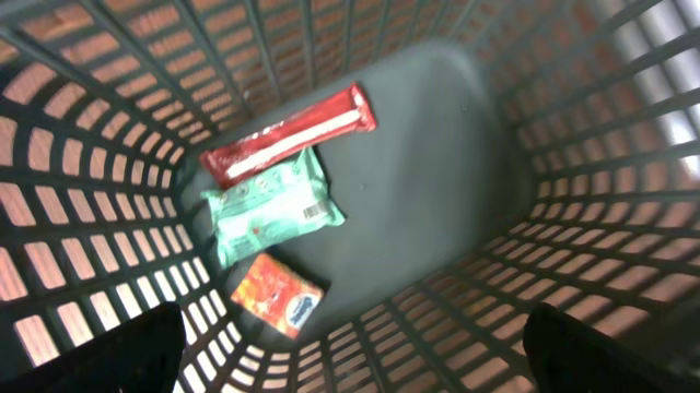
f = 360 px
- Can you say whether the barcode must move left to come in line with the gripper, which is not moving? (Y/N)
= N
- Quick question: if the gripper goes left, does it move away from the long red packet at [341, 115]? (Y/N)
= N
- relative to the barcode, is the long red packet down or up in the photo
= up
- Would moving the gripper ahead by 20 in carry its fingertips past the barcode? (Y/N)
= Y
